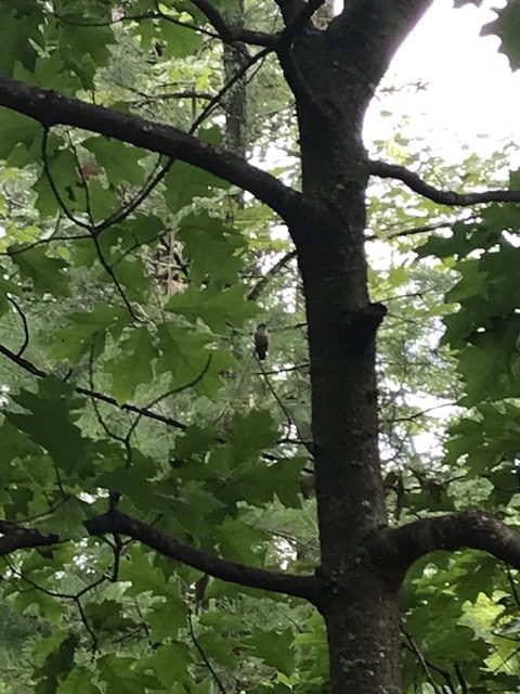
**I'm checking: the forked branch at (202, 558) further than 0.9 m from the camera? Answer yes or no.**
Yes

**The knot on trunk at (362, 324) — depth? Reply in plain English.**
The knot on trunk at (362, 324) sits about 2.05 m away.

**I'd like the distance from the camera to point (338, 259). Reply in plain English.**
Roughly 2.13 m.

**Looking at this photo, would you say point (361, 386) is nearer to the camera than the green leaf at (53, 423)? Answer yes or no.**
No

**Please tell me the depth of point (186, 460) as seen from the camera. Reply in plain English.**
Its depth is about 1.86 m.

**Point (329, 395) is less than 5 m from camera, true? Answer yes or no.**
Yes

